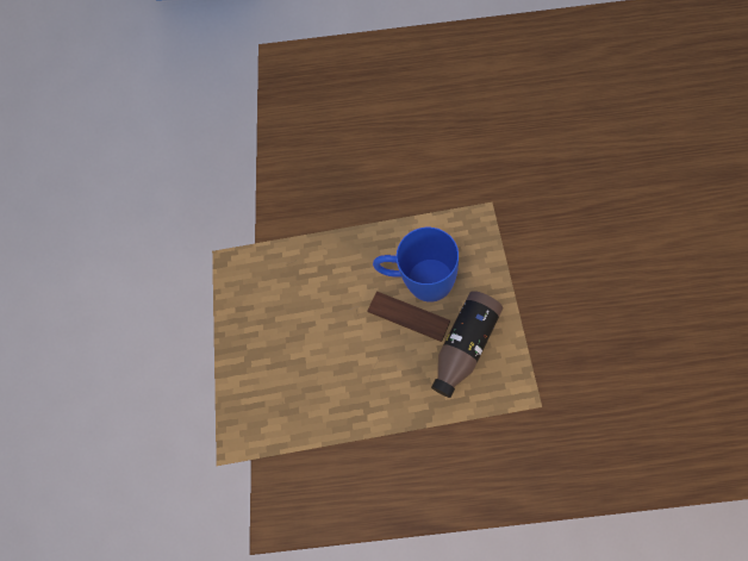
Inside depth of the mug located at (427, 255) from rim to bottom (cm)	10
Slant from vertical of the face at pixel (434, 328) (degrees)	90
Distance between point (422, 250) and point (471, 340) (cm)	16
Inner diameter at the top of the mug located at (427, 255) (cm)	8
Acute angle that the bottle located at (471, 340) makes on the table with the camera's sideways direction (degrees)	61
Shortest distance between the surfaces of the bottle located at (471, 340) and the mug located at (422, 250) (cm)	3
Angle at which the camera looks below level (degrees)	68
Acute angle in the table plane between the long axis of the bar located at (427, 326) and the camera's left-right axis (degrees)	25
